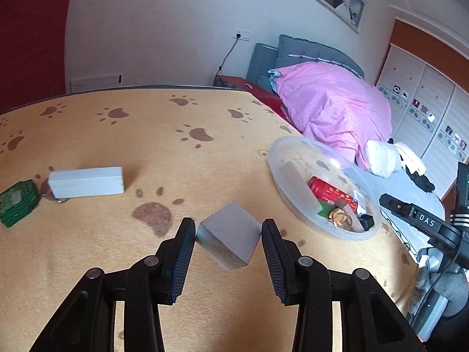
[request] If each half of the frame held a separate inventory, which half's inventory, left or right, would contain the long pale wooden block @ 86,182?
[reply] Left
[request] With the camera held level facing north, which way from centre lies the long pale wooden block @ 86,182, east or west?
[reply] West
